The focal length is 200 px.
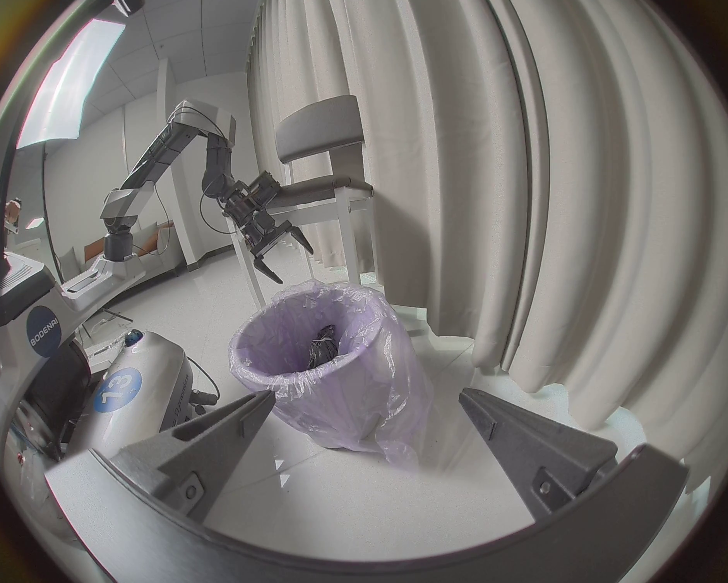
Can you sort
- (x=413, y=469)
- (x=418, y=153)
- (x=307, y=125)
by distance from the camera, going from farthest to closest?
(x=307, y=125) → (x=418, y=153) → (x=413, y=469)

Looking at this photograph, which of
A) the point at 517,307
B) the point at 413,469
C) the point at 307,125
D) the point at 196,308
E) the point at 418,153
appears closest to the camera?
the point at 413,469

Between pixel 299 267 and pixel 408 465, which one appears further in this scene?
pixel 299 267

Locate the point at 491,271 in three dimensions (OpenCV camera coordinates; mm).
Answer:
(226, -36, 320)

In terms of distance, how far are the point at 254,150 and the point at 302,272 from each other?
2397 mm

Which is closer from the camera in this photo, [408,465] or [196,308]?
[408,465]

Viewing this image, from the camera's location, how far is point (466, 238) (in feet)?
1.28

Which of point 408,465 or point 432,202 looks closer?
point 408,465

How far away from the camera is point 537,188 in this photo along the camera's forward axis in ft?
0.70

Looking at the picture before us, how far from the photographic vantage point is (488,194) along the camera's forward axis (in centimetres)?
32.7

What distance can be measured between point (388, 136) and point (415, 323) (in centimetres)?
55.6

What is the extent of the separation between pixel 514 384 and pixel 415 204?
0.51 m

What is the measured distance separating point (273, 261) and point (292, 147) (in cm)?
110.9

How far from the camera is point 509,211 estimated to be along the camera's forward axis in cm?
25.1

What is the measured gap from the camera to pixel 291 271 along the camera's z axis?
1274 mm

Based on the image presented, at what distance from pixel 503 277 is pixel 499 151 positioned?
20.1 centimetres

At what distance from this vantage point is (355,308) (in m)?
0.32

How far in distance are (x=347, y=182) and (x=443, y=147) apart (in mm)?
207

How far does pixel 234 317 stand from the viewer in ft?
2.70

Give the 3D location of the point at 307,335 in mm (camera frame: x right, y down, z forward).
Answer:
(-111, 87, 384)

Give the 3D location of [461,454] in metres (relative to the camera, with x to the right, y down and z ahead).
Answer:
(0.171, 0.284, 0.267)

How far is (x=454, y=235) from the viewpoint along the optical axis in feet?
1.30

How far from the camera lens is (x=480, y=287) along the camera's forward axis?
42.1cm
